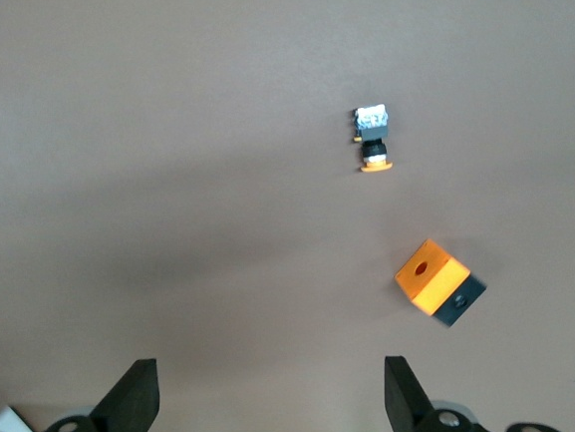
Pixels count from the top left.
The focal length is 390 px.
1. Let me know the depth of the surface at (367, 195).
49.9 centimeters
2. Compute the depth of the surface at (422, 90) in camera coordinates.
46.6 centimeters
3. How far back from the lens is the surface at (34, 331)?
53.5 centimeters
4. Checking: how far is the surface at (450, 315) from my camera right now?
46.8 centimeters
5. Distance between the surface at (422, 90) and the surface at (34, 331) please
60.6 centimeters
